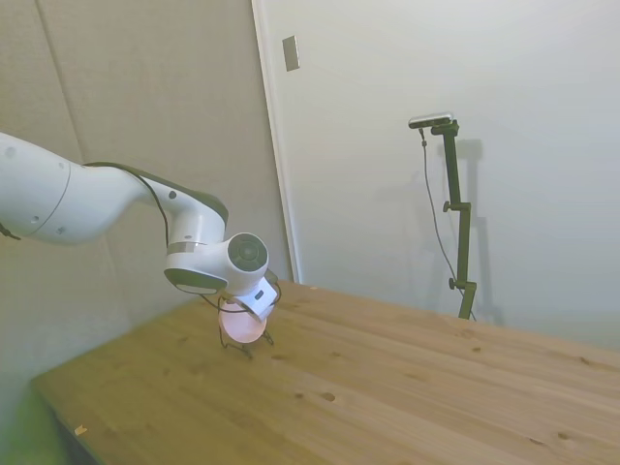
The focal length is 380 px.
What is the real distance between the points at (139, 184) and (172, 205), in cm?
8.7
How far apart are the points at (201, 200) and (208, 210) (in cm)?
2.3
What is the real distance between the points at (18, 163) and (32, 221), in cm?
6.8
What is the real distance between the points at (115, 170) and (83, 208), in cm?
9.2
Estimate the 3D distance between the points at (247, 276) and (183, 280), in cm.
10.6
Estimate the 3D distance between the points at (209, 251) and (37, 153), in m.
0.275
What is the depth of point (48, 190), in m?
0.443
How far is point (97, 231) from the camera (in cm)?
50.3
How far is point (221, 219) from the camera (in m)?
0.703
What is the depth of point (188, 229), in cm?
66.2
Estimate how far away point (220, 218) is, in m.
0.700
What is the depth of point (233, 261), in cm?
62.7
